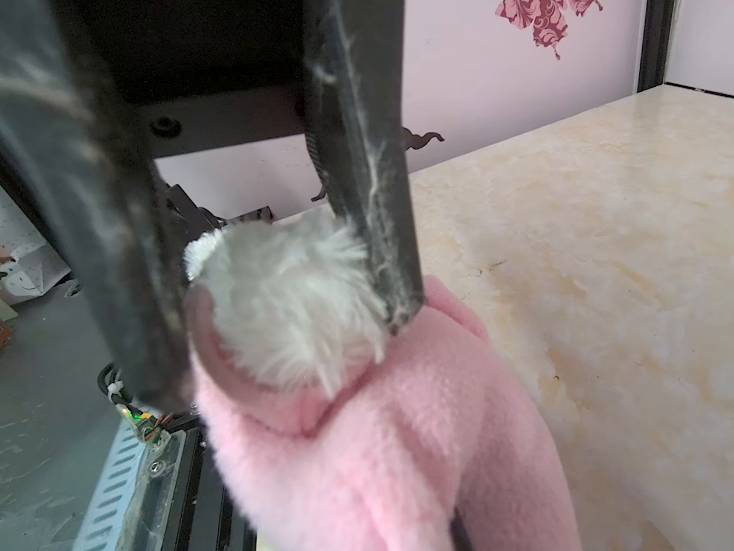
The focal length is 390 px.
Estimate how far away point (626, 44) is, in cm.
69.5
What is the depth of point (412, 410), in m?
0.074
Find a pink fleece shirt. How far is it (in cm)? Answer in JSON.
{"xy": [352, 473], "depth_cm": 6.3}
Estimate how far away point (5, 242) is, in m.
0.558
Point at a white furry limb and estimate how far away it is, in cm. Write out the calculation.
Location: (287, 277)
Opposite edges: (258, 222), (339, 389)
Apparent size = √((339 - 258)² + (389 - 222)²) = 186 px
True size ≈ 3.7 cm
Distance from the camera = focal length × true size / apparent size = 390 × 3.7 / 186 = 7.8 cm
